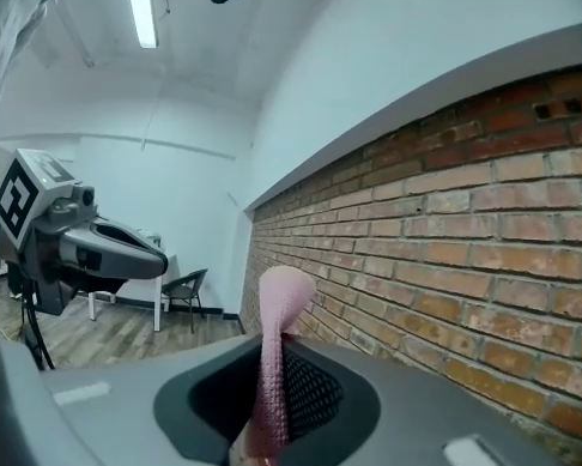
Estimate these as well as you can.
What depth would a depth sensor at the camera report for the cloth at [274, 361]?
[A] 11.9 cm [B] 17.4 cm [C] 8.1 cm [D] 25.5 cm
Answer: [C]
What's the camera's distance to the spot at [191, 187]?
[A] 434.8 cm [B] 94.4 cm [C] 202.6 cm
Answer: [C]
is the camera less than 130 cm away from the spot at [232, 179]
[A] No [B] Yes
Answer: [A]
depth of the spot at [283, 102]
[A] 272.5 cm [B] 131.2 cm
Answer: [B]
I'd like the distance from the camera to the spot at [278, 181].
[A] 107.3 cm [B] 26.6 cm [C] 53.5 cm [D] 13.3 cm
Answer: [A]
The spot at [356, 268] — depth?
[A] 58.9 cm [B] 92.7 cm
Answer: [A]
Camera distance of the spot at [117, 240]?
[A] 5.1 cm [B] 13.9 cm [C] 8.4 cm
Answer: [B]
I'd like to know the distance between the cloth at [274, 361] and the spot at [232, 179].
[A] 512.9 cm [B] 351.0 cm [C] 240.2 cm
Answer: [C]
